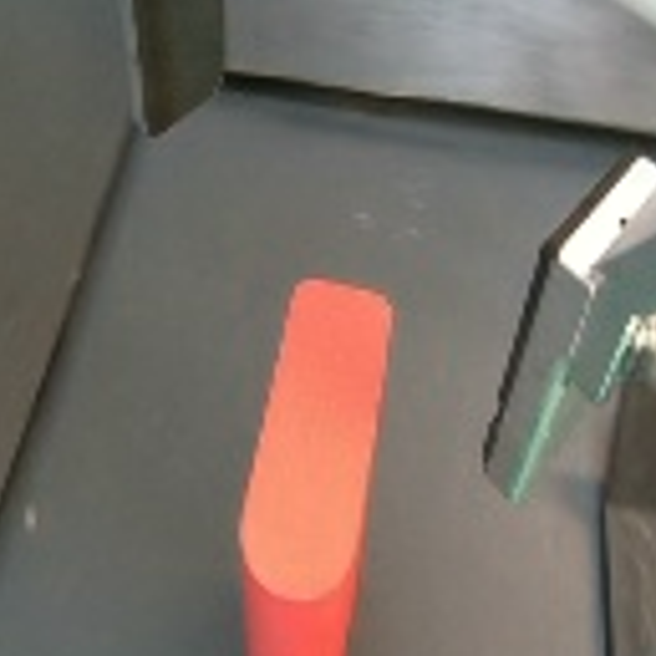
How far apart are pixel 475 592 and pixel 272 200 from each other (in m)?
0.16

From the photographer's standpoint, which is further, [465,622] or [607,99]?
[607,99]

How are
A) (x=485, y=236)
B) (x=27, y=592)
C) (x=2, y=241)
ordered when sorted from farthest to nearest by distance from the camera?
1. (x=485, y=236)
2. (x=2, y=241)
3. (x=27, y=592)

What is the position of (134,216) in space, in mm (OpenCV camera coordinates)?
(-84, -36, 343)

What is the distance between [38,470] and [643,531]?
21.2 cm

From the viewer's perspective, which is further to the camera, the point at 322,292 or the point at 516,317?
the point at 516,317

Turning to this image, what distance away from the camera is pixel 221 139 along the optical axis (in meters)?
0.37

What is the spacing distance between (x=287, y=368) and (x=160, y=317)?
0.15 m

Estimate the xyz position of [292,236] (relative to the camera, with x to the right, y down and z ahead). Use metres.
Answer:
(-0.015, -0.029, 0.341)

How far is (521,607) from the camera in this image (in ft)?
0.86

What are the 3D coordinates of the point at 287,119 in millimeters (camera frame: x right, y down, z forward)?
(-19, -73, 378)

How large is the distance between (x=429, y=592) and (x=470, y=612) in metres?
0.01

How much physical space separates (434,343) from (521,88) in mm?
108

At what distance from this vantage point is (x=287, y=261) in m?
0.33

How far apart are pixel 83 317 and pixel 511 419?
0.22 meters

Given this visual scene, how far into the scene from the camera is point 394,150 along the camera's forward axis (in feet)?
1.21

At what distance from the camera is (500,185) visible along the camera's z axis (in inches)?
14.22

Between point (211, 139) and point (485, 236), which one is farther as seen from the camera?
point (211, 139)

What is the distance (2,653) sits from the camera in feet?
0.81

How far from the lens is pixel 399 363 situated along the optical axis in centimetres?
31.1

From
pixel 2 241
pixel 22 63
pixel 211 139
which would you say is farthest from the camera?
pixel 211 139

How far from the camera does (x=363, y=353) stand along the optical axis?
18.4 cm

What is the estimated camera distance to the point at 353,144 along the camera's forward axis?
37.1 cm
